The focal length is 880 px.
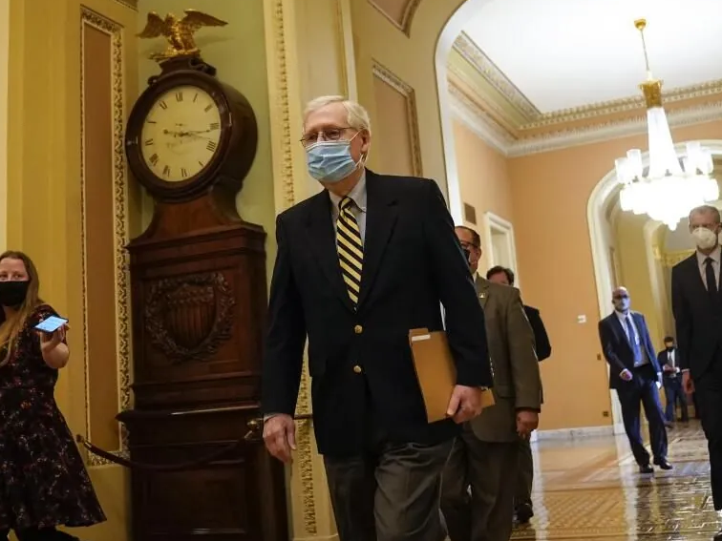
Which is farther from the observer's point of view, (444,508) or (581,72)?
(581,72)

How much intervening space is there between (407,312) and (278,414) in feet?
1.32

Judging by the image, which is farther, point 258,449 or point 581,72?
point 581,72

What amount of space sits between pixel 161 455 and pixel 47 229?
1.32 metres

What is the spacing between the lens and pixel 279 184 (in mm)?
4683

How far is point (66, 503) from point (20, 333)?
0.59 m

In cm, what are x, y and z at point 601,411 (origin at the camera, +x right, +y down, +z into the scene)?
(328, 193, 1213)

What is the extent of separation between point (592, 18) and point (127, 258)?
674 cm

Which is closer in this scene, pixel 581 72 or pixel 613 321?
pixel 613 321

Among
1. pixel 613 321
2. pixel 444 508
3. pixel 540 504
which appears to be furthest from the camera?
pixel 613 321

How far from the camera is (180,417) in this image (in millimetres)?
4479

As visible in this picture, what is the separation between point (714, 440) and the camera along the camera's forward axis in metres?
4.04

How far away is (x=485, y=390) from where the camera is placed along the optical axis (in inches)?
81.5

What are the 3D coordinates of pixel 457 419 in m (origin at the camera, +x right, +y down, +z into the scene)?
(0.22, 0.33, 1.99)

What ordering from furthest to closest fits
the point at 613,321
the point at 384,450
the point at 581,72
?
the point at 581,72, the point at 613,321, the point at 384,450

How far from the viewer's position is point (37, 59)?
471 centimetres

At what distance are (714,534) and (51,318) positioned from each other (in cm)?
323

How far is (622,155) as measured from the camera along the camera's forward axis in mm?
12733

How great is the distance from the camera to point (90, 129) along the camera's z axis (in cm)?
487

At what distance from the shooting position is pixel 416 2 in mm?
7032

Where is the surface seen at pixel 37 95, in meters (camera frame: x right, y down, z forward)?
(-1.74, -0.94, 4.69)

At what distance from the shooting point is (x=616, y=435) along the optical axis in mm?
11991

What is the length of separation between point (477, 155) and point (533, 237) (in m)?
1.89
